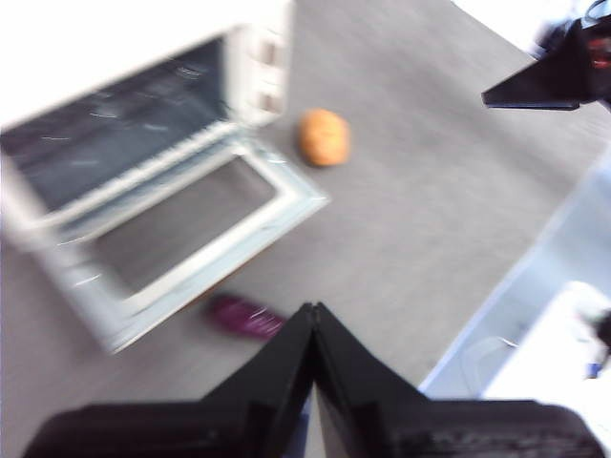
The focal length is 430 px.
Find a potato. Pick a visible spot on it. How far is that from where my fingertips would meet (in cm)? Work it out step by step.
Where the fingertips would meet: pixel (316, 333), depth ≈ 12.3 cm
Potato: pixel (324, 135), depth ≈ 57.9 cm
Forward = object depth − fingertip depth = 57.9 − 12.3 = 45.6 cm
Right of the fingertips ≈ 1.4 cm
Down from the fingertips ≈ -15.5 cm
Straight-line distance = √(forward² + right² + down²) = √(45.6² + 1.4² + (-15.5)²) = 48.2 cm
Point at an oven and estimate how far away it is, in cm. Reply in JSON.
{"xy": [258, 66], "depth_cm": 51.4}
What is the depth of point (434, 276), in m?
0.57
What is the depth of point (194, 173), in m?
0.58
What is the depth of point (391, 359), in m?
0.51
